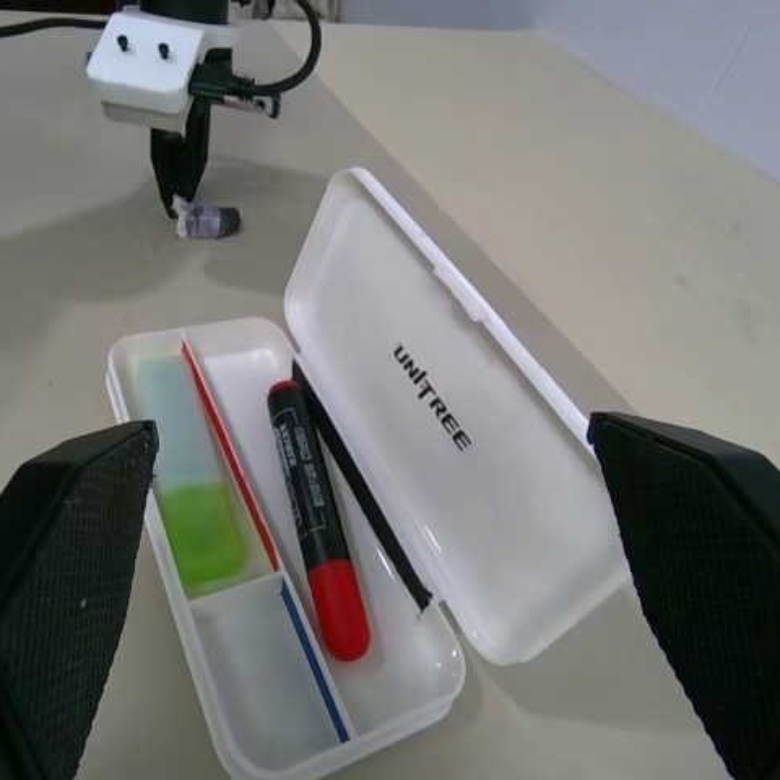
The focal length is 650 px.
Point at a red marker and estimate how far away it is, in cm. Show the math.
Pixel: (322, 540)
Endpoints: (296, 526), (339, 516)
Span in pixels = sqrt((339 - 296)^2 + (526 - 516)^2) = 44 px
Real span ≈ 1.7 cm
Distance = focal length * real span / span in pixels = 650 * 1.7 / 44 = 25.1 cm
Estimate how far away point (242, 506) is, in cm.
26.2
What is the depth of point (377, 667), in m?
0.230
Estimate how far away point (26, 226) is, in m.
0.362
